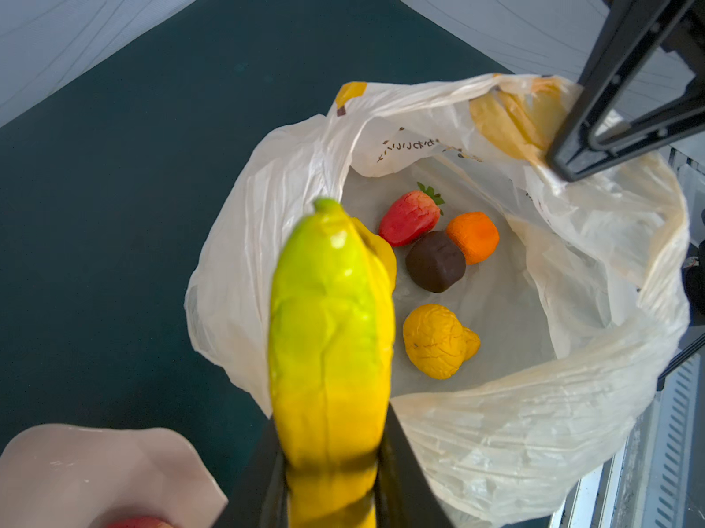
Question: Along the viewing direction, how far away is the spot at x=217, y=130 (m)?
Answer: 0.369

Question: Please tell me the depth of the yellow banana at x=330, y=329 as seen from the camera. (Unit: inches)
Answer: 2.6

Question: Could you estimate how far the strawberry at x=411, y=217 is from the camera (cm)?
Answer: 34.8

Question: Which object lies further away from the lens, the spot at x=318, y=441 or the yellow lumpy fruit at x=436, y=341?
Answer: yellow lumpy fruit at x=436, y=341

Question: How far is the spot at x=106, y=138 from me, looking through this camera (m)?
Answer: 0.331

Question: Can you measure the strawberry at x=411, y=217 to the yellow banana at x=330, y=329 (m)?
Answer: 0.299

